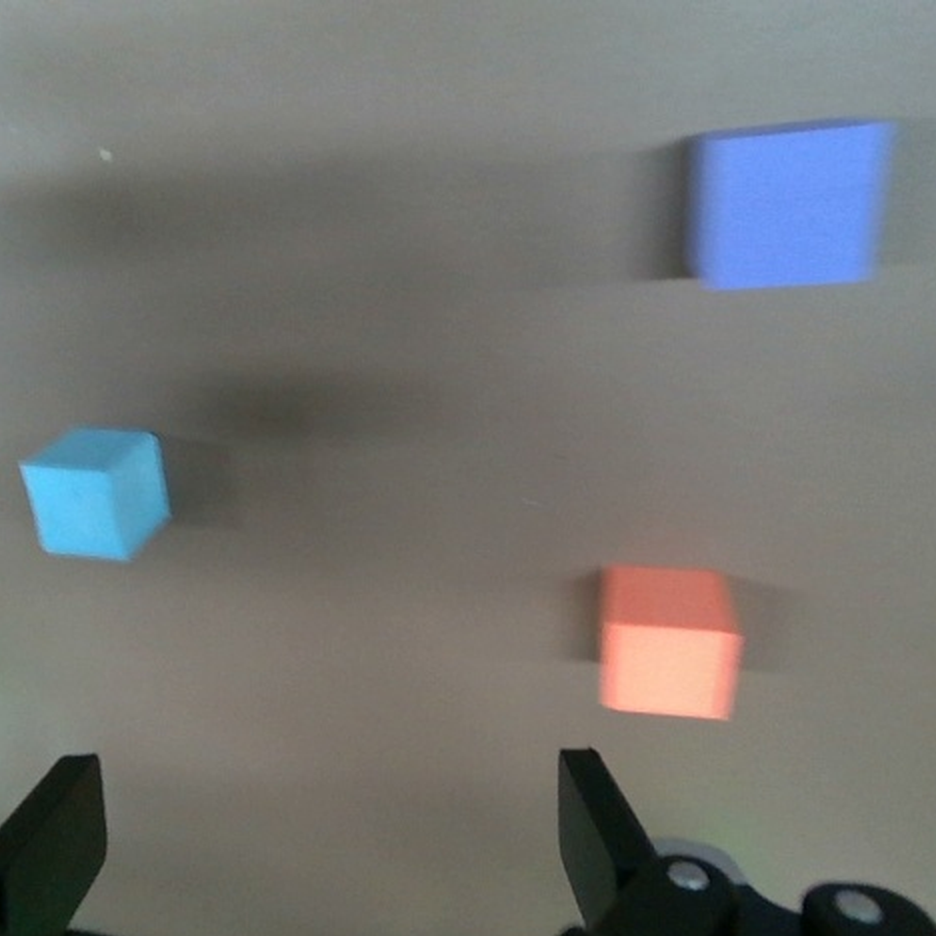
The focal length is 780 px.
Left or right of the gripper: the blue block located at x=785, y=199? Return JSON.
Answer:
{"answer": "right"}
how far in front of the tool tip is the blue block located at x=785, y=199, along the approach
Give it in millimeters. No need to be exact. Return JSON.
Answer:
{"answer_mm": 159}
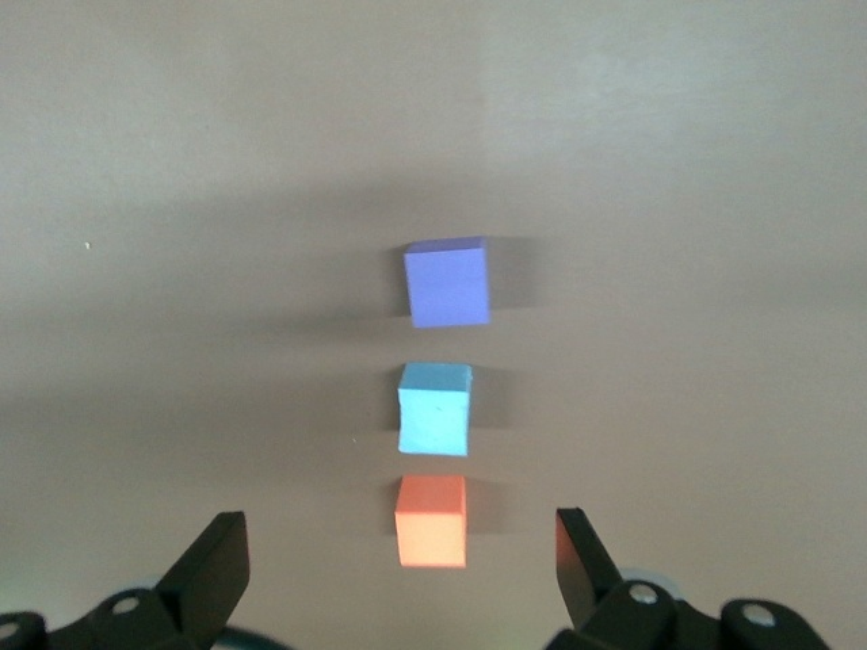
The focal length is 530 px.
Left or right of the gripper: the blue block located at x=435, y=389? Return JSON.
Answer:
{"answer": "right"}
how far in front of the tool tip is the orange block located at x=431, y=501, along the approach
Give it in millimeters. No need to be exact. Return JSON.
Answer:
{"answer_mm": 317}
